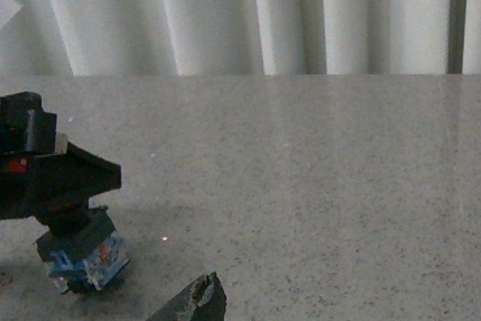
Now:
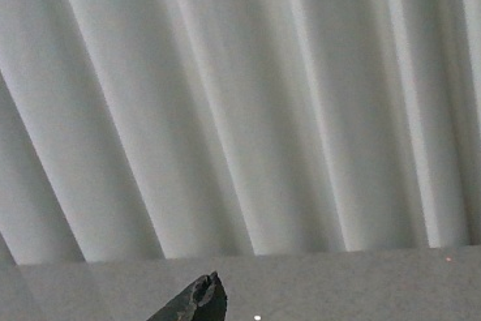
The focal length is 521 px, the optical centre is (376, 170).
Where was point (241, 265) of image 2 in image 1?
[55, 76]
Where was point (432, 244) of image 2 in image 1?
[267, 68]
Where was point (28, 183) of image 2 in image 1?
out of view
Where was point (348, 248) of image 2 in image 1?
[180, 65]
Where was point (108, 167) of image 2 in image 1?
out of view
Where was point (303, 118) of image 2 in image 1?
out of view
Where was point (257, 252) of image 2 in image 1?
[75, 67]
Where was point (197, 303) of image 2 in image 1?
on the gripper
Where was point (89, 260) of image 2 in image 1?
out of view
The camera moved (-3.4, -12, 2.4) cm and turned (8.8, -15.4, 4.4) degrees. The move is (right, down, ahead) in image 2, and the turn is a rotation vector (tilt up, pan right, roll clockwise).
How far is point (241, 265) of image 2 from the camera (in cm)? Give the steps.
In image 1: (55, 76)
Lens distortion: small
Without the rotation = (55, 76) rotated by (-8.8, 15.4, -4.4) degrees = (224, 180)
Parallax in y = 180 - 265 = -85 px
Pixels from centre = 180 - 170 = 10 px
Depth = (focal length * move down - pixels from centre * move ahead) / parallax = (521 * (-12) - 10 * 2.4) / (-85) = (-6252 - 24) / (-85) = -6276 / (-85) = 73.8 cm
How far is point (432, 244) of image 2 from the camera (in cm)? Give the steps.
In image 1: (267, 68)
Lens distortion: small
Without the rotation = (267, 68) rotated by (-8.8, 15.4, -4.4) degrees = (405, 154)
Parallax in y = 154 - 244 = -90 px
Pixels from centre = 154 - 170 = -16 px
Depth = (focal length * move down - pixels from centre * move ahead) / parallax = (521 * (-12) - (-16) * 2.4) / (-90) = (-6252 - (-38.4)) / (-90) = -6213.6 / (-90) = 69.0 cm
